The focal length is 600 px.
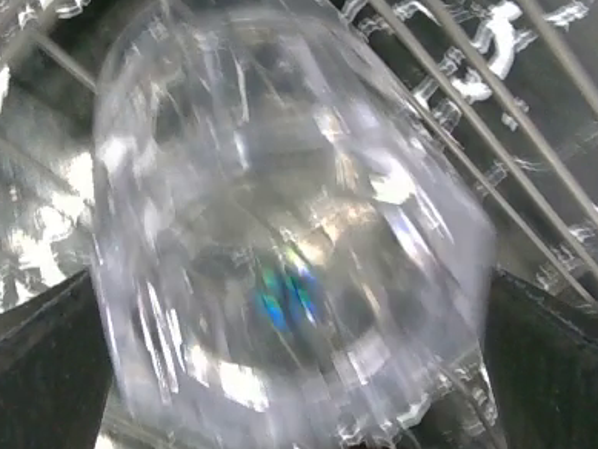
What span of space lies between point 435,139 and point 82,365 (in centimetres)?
14.8

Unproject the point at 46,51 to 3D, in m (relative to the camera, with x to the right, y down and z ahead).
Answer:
(-0.076, -0.052, 0.178)

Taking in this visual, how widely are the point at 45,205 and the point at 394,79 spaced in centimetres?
12.5

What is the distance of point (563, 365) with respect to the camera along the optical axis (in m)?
0.099

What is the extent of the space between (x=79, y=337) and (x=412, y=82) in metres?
0.141

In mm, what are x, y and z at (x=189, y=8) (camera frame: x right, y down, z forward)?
(-33, -66, 181)

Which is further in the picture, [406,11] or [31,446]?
[406,11]

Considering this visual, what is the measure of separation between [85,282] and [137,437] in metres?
0.152

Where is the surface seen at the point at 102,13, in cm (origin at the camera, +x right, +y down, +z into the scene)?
(-5.9, -6.3, 17.7)

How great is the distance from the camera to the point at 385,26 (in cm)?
19.6

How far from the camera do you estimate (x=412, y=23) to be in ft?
0.648

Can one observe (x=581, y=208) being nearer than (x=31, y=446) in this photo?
No

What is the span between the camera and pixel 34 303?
11.4 centimetres

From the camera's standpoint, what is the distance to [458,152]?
0.735 feet

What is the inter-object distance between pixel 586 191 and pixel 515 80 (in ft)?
0.206

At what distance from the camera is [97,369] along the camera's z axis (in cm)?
12.9

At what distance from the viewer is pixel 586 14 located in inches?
8.22

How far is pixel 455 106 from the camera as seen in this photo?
0.215 metres

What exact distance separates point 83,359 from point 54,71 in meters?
0.100

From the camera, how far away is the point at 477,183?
0.762 ft

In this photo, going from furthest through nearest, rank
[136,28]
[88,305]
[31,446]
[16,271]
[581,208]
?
1. [581,208]
2. [16,271]
3. [136,28]
4. [88,305]
5. [31,446]

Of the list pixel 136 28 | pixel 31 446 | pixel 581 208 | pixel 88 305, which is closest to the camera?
pixel 31 446
